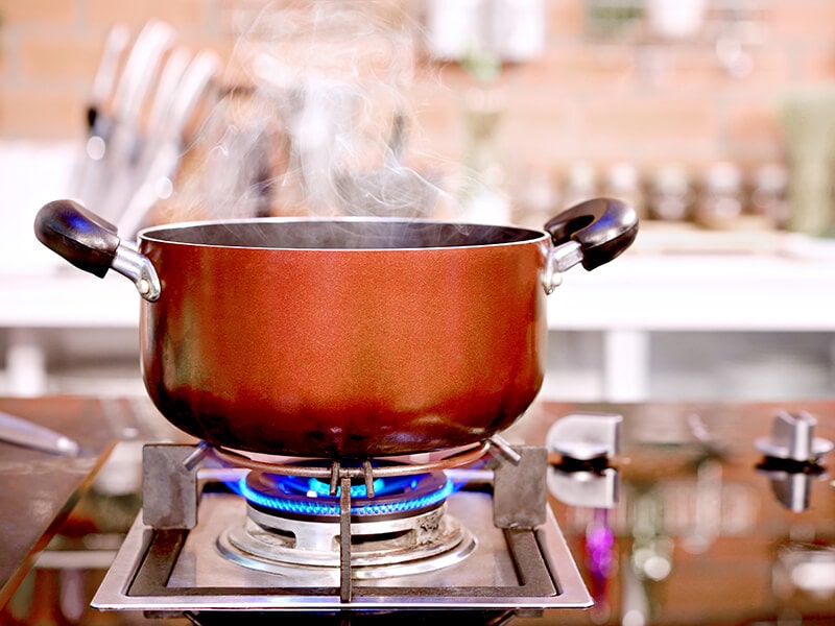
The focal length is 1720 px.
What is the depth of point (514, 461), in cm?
102.7
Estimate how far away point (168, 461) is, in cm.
105.5
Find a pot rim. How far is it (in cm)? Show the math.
Position in the image: (500, 229)
Endpoints: (140, 232), (550, 238)
Apparent span = sqrt((550 - 140)^2 + (238 - 232)^2) = 410 px
Real span ≈ 25.0 cm
Distance = focal length * real span / apparent span = 1720 * 25.0 / 410 = 104.9 cm
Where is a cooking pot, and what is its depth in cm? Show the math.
Position in the image: (343, 323)
Endpoints: (47, 244), (631, 240)
Apparent span = sqrt((631 - 47)^2 + (244 - 240)^2) = 584 px
Real span ≈ 32.4 cm
Distance = focal length * real span / apparent span = 1720 * 32.4 / 584 = 95.4 cm
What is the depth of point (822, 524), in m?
1.087
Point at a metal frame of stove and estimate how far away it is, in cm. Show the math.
Position in the image: (181, 518)
Endpoints: (122, 547), (565, 543)
Apparent span = sqrt((565 - 122)^2 + (547 - 543)^2) = 443 px
Real span ≈ 25.5 cm
Distance = focal length * real span / apparent span = 1720 * 25.5 / 443 = 99.0 cm
